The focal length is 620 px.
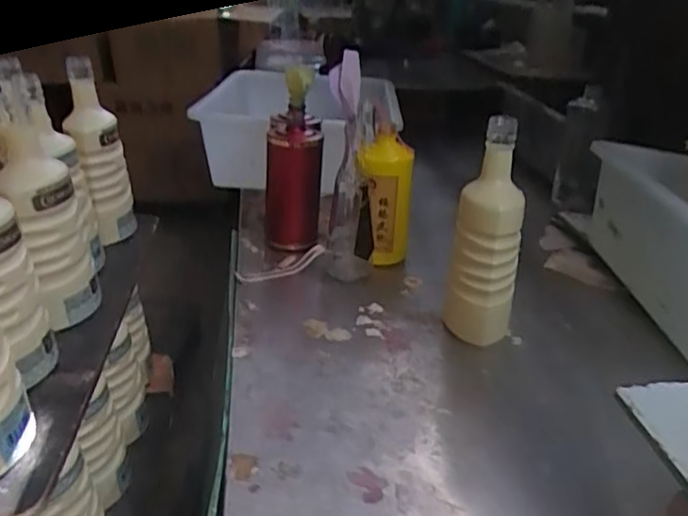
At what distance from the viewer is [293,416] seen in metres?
0.583

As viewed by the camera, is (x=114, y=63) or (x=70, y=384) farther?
(x=114, y=63)

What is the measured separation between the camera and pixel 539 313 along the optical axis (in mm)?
770

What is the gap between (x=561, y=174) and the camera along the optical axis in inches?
42.41

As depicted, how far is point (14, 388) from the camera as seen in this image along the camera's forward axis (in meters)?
0.492

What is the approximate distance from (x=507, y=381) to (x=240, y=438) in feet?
0.925

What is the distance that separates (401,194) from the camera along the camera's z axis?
0.797m

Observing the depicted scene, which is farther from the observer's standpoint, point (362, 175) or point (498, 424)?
point (362, 175)

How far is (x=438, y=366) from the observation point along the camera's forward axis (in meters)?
0.674

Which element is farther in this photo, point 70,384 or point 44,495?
point 70,384

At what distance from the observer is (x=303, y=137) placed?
2.400 ft

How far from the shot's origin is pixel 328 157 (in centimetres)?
97.5

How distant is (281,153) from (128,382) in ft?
1.196

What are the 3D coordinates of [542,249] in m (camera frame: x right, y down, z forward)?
(0.293, -0.012, 0.914)

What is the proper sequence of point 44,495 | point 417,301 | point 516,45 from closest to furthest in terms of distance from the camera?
point 44,495, point 417,301, point 516,45

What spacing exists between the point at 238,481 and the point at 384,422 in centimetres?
15.1

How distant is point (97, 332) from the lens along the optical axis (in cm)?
65.0

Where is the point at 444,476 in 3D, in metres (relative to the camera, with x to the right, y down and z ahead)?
(0.087, 0.191, 0.539)

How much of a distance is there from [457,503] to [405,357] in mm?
195

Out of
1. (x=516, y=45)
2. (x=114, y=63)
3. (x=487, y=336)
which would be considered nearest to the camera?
(x=487, y=336)

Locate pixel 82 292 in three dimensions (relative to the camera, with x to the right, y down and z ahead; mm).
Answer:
(-276, 36, 653)

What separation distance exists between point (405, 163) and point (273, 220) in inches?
8.70

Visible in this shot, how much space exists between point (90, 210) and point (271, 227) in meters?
0.242
